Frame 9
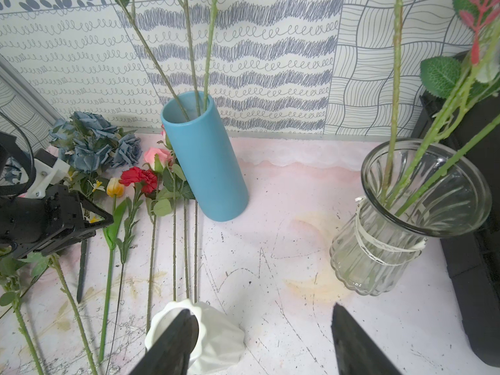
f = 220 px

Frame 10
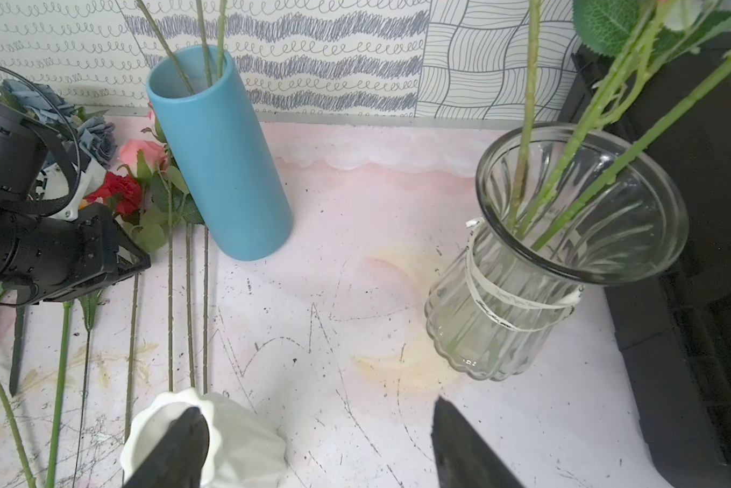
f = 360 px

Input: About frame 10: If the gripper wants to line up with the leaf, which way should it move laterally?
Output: right
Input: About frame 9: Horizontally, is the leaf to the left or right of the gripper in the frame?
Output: right
